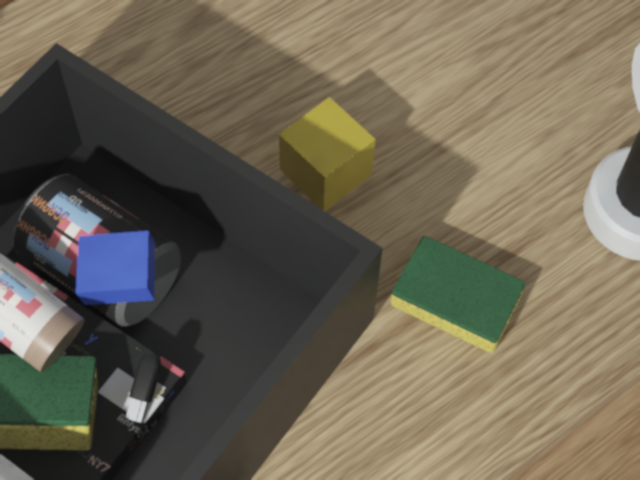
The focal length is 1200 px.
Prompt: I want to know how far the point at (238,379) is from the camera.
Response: 35.9 in

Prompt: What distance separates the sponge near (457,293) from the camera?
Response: 36.4 in

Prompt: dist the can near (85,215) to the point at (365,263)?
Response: 8.6 in

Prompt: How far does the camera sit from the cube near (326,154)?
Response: 37.3 in

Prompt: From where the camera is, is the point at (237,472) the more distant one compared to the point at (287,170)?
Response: No

